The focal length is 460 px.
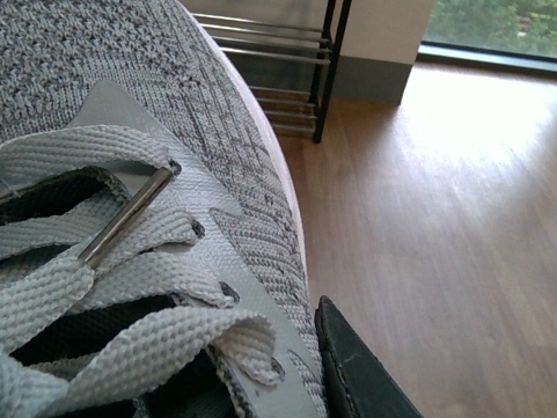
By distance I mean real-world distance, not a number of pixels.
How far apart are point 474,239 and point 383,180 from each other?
0.724 feet

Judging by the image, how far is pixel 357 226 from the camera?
869 millimetres

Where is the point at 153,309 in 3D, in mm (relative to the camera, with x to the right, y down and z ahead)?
(-19, 15, 70)

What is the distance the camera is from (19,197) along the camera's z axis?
0.261ft

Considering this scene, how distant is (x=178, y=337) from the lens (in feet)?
0.203

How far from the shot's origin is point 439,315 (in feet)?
2.436

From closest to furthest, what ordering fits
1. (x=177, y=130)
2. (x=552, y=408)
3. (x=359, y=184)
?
(x=177, y=130) < (x=552, y=408) < (x=359, y=184)

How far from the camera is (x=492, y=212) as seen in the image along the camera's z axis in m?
0.973

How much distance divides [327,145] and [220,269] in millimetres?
1014

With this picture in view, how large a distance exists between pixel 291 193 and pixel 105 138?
0.045 m

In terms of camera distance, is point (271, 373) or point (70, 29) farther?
point (70, 29)

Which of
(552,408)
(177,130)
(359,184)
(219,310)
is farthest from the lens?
(359,184)

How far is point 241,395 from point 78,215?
0.040 m

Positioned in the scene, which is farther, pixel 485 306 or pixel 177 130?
pixel 485 306

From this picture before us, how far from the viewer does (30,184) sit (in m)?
0.079

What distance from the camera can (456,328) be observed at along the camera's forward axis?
0.729 meters

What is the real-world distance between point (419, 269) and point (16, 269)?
0.797 meters

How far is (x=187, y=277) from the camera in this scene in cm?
6.9

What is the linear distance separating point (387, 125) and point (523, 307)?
57.8 cm

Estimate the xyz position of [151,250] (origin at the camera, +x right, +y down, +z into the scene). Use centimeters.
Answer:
(-2.0, 0.7, 7.3)

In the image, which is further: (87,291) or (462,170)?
(462,170)

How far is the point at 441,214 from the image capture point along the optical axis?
0.939 metres

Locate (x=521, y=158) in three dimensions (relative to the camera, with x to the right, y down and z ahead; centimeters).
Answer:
(62.0, -13.0, 117.7)
